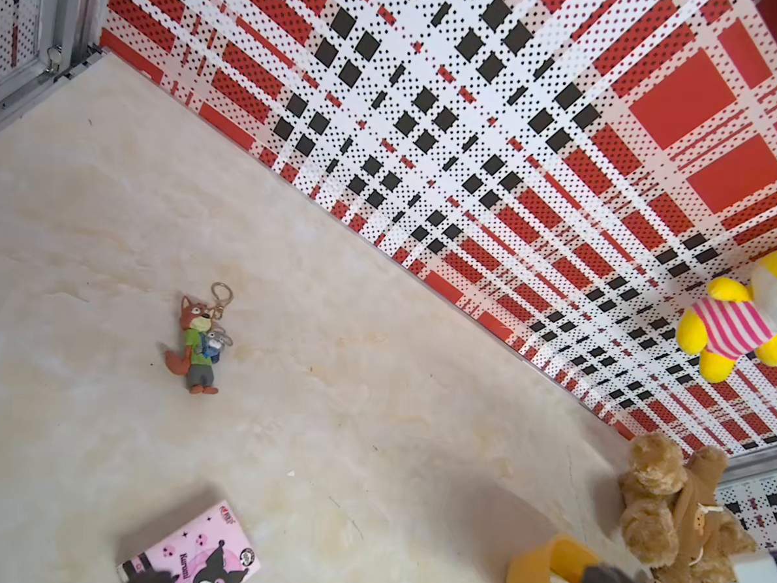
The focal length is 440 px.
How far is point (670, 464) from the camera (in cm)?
61.2
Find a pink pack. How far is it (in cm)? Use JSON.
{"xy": [205, 552], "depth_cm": 29.1}
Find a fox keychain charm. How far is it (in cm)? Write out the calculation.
Location: (205, 340)
Edge pixels: (182, 331), (230, 345)
Apparent size = √((230 − 182)² + (345 − 331)²) = 50 px
Actual size ≈ 4.0 cm
Depth = focal length × actual size / apparent size = 440 × 4.0 / 50 = 35.2 cm
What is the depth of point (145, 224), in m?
0.403
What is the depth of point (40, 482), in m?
0.277
